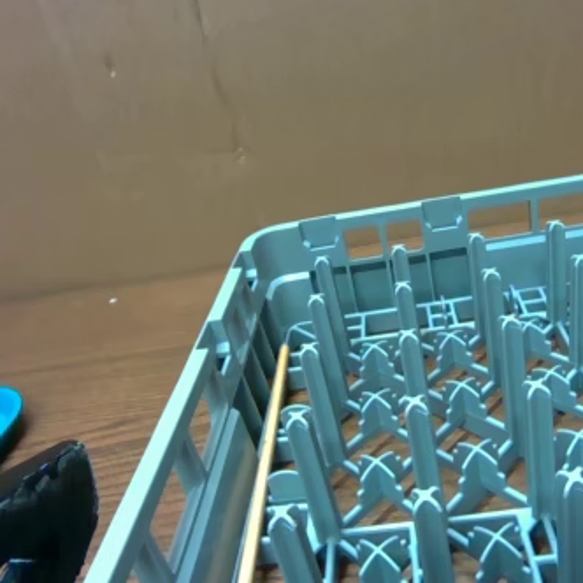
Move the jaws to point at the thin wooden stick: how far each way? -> left: 2.2 inches, down: 6.6 inches
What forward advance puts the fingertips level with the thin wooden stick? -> roughly 5.7 inches
